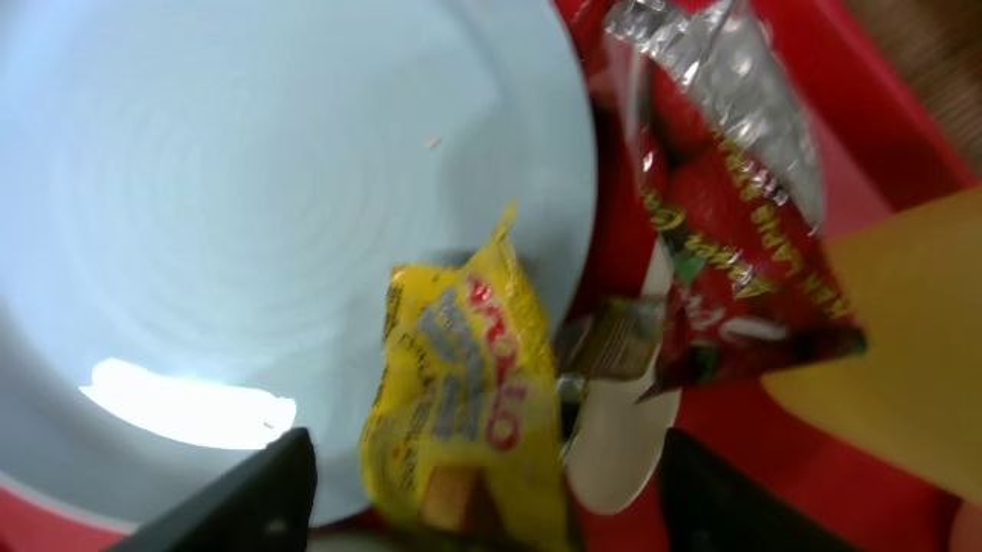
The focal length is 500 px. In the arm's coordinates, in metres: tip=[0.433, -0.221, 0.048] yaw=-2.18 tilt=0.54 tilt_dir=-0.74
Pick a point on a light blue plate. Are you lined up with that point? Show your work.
Light blue plate: pixel (264, 147)
Spot straight below the gripper: (474, 407)
Gap right in the image ≈ -0.061 m
Gap up in the image ≈ 0.074 m
Image right, in the arm's axes = (cos(yaw), sin(yaw)) = (cos(-2.18), sin(-2.18)) = (-0.572, -0.820)
Image up, in the arm's axes = (-sin(yaw), cos(yaw)) = (0.820, -0.572)
Move = gap right × image right + gap up × image up = -0.061 × (-0.572, -0.820) + 0.074 × (0.820, -0.572) = (0.096, 0.008) m
New position = tip + move = (0.433, -0.221) + (0.096, 0.008) = (0.529, -0.213) m
Length of the move = √(0.096² + 0.008²) = 0.096 m
Lined up (within 0.02 m)? 0.096 ≥ 0.02, so no
